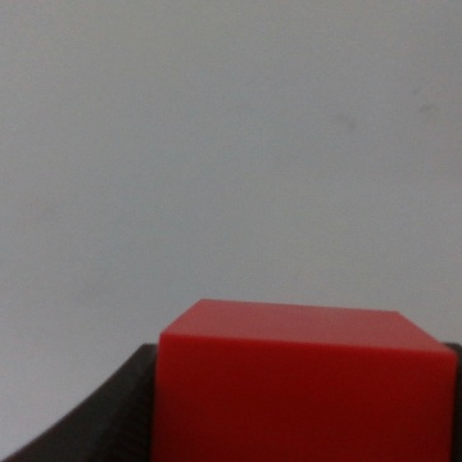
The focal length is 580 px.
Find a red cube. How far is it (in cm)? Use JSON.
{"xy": [303, 384], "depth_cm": 10.0}
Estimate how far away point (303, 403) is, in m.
0.10
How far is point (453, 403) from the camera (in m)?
0.10
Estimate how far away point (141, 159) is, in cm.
24.2
